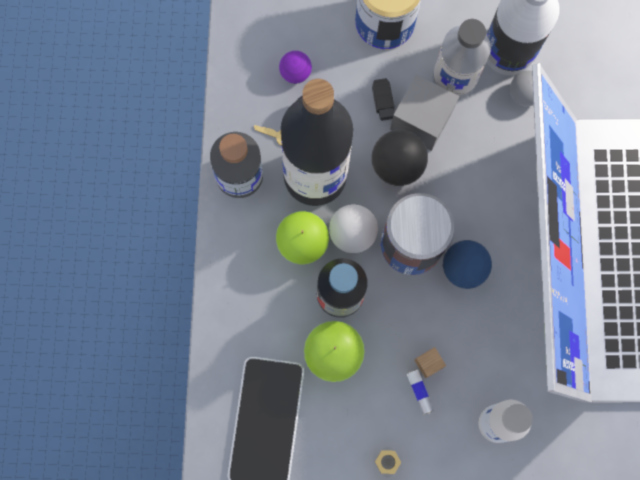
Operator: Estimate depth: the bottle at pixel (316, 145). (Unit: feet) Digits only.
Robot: 3.8
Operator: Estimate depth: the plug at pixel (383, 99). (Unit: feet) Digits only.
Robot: 4.5
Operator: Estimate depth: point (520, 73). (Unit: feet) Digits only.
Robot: 4.5
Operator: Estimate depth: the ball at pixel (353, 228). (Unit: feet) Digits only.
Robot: 4.3
